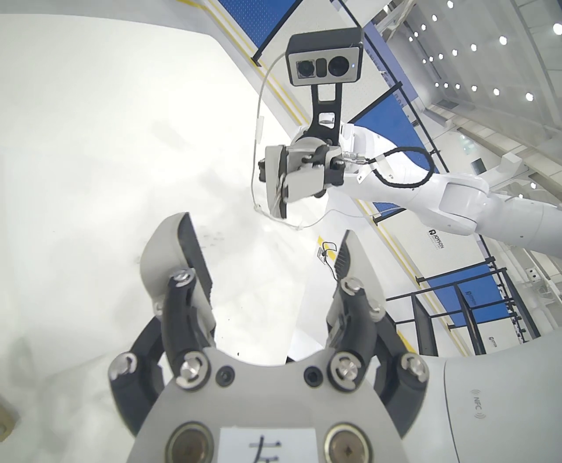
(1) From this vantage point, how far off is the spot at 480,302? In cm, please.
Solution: about 338.6 cm
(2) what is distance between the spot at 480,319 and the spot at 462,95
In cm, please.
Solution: about 481.0 cm
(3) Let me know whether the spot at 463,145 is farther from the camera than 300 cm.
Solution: yes
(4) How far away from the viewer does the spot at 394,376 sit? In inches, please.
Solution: about 2.7 in
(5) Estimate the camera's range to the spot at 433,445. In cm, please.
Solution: about 25.7 cm
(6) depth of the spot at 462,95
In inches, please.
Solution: about 173.3 in
